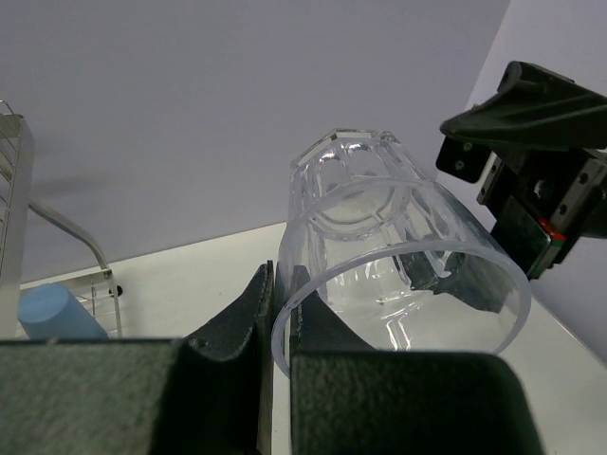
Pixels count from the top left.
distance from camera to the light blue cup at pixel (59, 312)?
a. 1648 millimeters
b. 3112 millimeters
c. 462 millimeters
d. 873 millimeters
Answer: c
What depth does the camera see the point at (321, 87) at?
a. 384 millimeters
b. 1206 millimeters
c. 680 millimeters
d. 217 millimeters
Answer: c
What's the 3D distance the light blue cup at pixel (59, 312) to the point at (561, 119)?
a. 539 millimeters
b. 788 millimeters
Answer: a
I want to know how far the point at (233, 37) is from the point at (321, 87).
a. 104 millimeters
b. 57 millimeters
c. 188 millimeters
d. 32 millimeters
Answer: c
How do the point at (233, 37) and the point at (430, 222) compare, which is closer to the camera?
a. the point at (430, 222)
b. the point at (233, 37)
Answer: a
